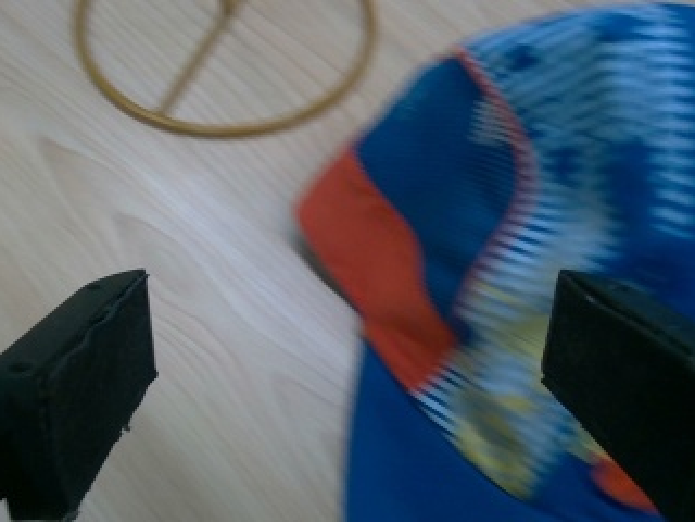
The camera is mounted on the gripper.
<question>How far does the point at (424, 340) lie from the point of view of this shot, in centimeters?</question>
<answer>17.1 cm</answer>
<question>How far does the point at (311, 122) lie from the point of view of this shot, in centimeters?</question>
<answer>23.1 cm</answer>
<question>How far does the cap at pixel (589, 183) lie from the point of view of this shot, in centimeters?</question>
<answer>12.4 cm</answer>
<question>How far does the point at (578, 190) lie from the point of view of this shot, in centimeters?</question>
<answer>12.7 cm</answer>
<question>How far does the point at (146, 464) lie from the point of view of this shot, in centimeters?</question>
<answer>16.3 cm</answer>
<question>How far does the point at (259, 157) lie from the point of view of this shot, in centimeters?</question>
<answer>21.9 cm</answer>
